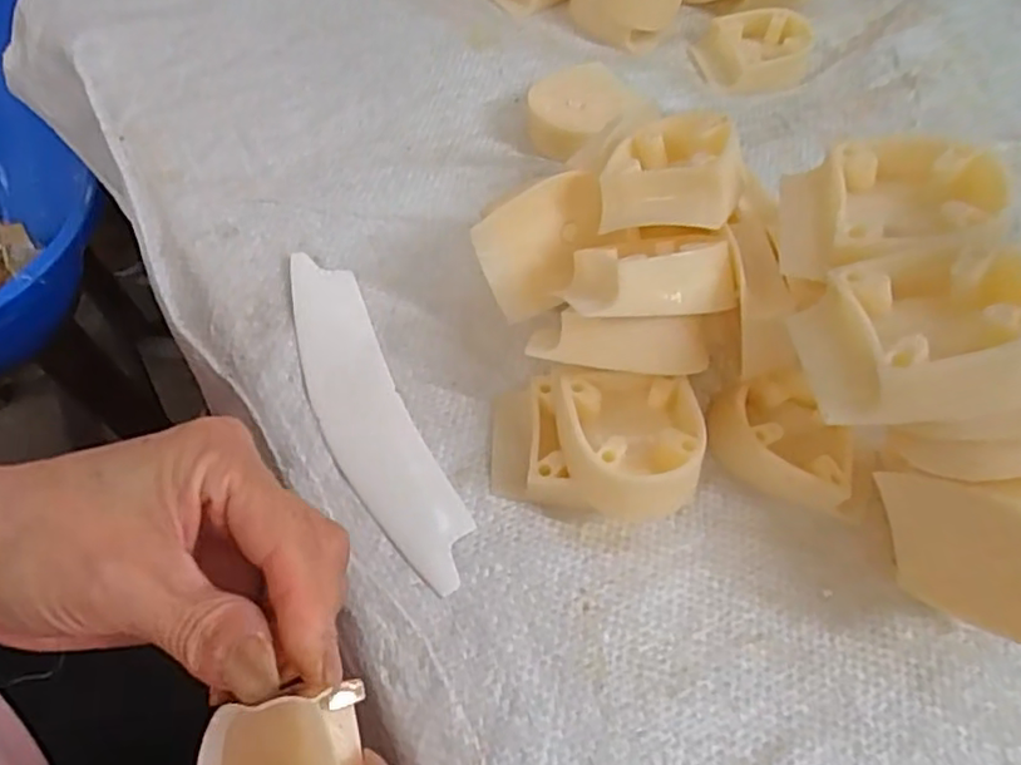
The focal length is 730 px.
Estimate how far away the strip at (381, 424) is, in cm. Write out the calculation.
Opposite edges: (289, 256), (452, 591)
Physical size ~ 15.0 cm
Apparent size = sqrt((452 - 289)**2 + (591 - 256)**2) = 373 px
Depth = focal length * physical size / apparent size = 730 * 15.0 / 373 = 29.4 cm
